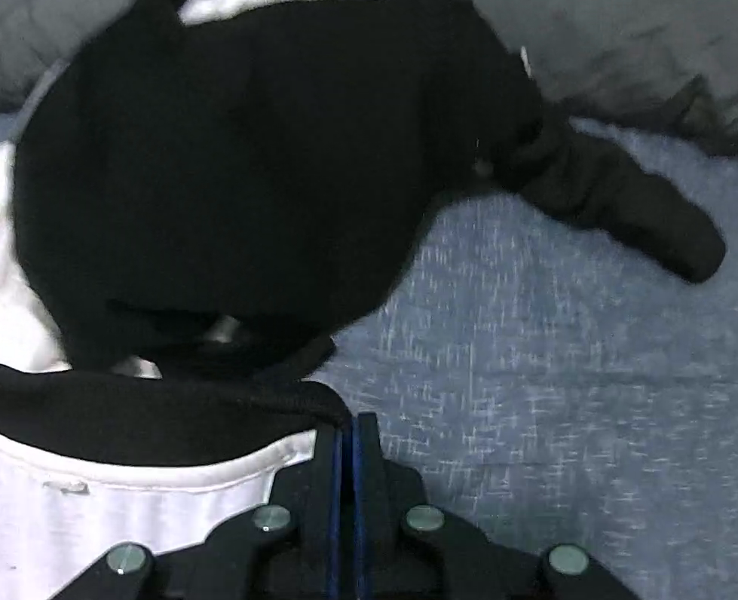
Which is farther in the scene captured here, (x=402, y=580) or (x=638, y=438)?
(x=638, y=438)

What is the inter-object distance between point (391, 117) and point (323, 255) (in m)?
0.11

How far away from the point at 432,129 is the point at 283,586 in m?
0.30

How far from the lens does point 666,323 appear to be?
11.54 inches

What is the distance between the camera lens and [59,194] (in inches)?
10.31

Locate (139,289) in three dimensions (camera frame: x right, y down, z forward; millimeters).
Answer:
(-127, -7, 236)

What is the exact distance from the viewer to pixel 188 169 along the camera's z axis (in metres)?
0.25

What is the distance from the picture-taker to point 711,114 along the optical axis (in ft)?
1.26

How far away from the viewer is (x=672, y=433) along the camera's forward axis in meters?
0.24

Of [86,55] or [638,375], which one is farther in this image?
[86,55]

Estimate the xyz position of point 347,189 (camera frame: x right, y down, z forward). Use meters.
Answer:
(-0.013, -0.068, 0.280)

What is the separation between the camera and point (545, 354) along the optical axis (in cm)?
28.0

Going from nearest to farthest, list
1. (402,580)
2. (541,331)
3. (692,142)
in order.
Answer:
(402,580), (541,331), (692,142)

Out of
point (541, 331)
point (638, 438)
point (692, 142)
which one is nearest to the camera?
point (638, 438)

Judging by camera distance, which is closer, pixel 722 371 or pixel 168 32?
pixel 722 371

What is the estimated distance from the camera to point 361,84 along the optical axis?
0.937ft

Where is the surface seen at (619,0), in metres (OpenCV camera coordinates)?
(0.277, -0.326, 0.372)

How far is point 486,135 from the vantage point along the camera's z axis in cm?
33.5

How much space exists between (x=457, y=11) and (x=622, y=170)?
19.3 centimetres

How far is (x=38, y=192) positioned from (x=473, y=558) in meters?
0.35

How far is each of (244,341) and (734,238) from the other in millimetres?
450

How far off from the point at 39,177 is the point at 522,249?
36.9 centimetres

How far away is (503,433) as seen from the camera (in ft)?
0.81
